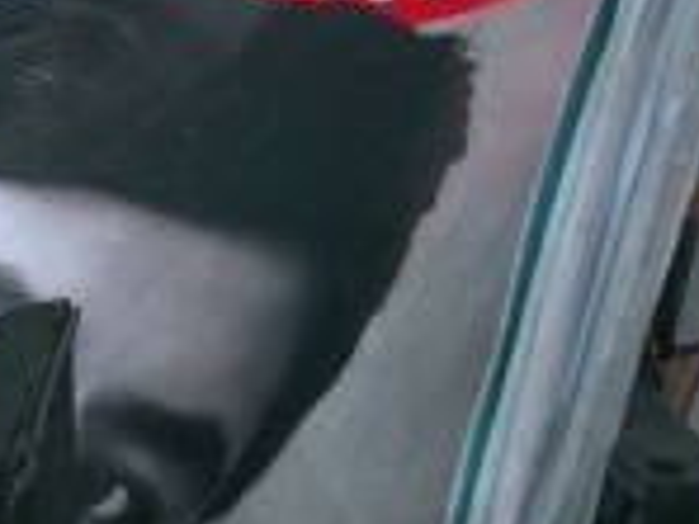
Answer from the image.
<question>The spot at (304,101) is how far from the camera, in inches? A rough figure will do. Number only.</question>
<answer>6</answer>
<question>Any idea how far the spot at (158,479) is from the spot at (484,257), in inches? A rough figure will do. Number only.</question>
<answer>2</answer>
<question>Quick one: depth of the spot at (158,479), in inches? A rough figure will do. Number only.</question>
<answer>4</answer>
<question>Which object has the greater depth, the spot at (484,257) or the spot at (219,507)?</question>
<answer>spot at (484,257)</answer>
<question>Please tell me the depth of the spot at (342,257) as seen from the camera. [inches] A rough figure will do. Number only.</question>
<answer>5</answer>
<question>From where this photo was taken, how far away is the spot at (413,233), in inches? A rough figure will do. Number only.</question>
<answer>5</answer>
